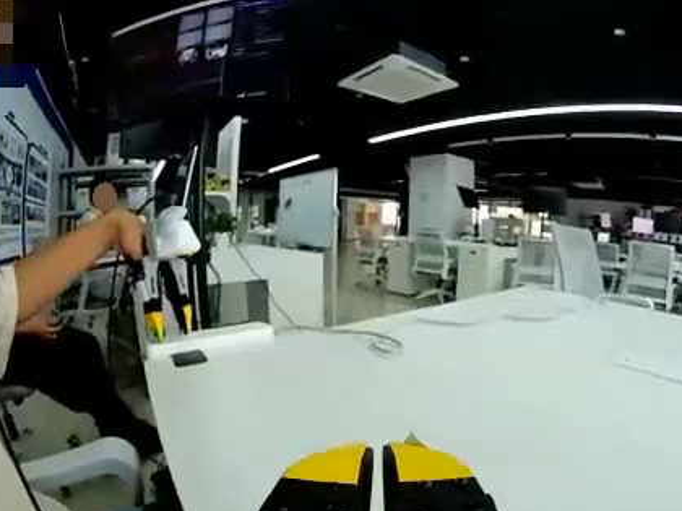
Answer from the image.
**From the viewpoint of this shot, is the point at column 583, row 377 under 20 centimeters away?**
No

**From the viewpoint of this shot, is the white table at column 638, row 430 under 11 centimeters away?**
No

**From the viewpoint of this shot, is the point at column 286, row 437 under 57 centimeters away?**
Yes

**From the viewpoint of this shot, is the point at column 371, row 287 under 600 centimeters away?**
Yes

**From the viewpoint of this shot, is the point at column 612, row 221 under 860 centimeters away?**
Yes

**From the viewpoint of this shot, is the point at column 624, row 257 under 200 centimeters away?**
No

